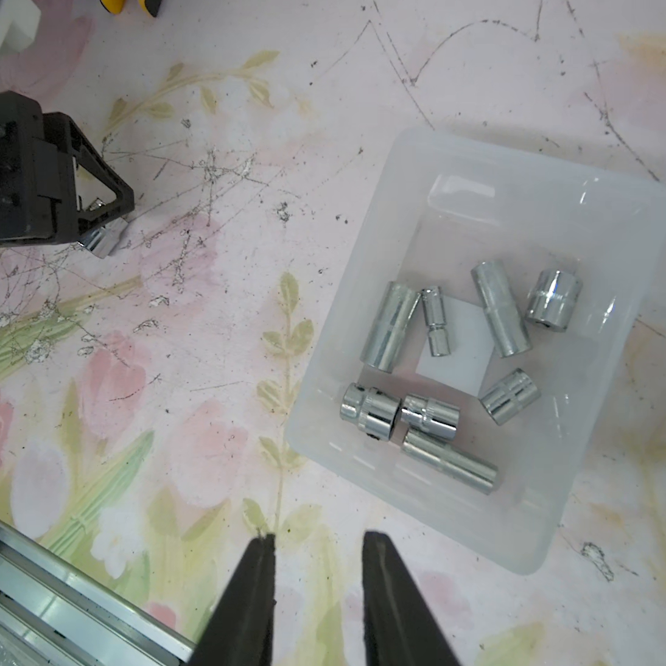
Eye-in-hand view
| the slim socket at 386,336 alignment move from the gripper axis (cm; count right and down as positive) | [3.9, 2.1] |
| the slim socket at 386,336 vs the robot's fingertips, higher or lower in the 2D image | higher |
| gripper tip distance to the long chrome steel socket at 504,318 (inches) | 6.4 |
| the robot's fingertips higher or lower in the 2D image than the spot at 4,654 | higher |
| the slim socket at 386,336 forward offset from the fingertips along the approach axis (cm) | 14.1 |
